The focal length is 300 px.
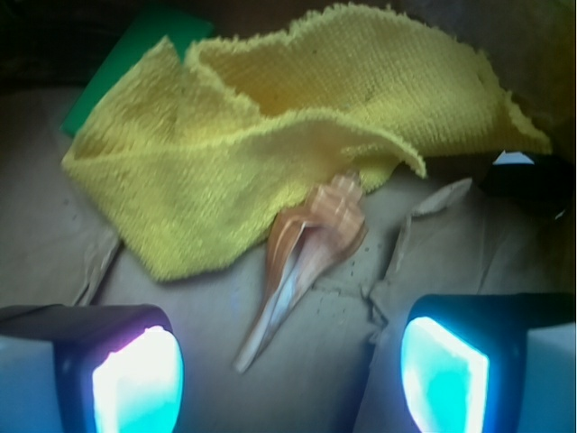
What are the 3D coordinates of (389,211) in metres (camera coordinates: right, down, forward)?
(0.052, -0.004, 0.134)

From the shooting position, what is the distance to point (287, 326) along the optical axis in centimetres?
11.5

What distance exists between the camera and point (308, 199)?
10.9cm

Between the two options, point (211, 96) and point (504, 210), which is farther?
point (504, 210)

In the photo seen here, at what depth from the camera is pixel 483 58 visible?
0.094 meters

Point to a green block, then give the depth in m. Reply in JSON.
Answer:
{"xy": [105, 73], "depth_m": 0.098}

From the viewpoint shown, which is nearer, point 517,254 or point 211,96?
point 211,96

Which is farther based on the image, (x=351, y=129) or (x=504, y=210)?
(x=504, y=210)

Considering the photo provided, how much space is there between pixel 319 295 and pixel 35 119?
12.9cm

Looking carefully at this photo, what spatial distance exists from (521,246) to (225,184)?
0.136 metres

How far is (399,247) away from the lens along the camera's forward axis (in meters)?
0.125

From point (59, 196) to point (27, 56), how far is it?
0.187 feet

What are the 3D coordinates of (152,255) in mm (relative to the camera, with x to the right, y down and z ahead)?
(-41, 12, 99)

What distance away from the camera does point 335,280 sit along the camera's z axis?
0.406 feet

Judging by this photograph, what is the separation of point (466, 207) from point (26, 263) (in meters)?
0.182

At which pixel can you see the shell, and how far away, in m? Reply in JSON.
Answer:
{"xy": [303, 261], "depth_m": 0.107}

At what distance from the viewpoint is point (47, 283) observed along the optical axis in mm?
94

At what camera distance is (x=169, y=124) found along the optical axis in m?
0.098

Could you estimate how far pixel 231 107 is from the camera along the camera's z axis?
0.288 ft

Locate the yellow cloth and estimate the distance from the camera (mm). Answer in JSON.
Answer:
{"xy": [270, 152], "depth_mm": 96}
